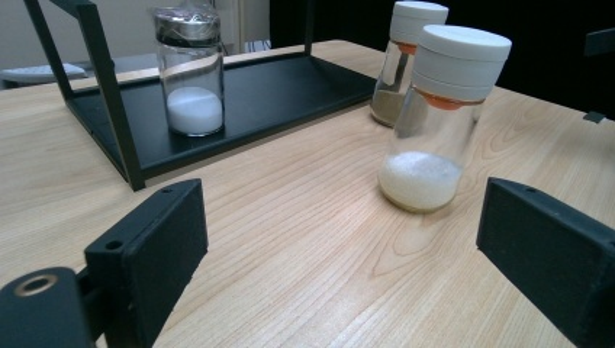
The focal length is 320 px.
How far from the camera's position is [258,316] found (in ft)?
0.56

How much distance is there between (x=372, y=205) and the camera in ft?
0.87

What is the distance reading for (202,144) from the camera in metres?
0.31

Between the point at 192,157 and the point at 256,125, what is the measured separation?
8.3cm

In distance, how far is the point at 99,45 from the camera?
19.1cm

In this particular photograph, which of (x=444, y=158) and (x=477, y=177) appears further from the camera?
(x=477, y=177)

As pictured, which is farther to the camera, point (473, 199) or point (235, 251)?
point (473, 199)

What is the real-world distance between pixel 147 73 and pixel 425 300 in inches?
18.77

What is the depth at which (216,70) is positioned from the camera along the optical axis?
29.9cm

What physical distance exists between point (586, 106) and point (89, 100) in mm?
810

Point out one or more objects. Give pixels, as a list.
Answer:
- small steel-capped glass jar [190, 68]

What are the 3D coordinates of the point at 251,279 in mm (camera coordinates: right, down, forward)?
(-33, 64, 190)

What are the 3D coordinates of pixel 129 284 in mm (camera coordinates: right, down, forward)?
(-34, 22, 61)

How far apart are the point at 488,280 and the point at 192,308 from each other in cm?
18.9

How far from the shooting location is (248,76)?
0.47m

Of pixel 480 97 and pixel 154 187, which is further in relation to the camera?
pixel 154 187

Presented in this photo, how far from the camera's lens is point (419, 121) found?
229mm

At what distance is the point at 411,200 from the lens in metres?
0.25
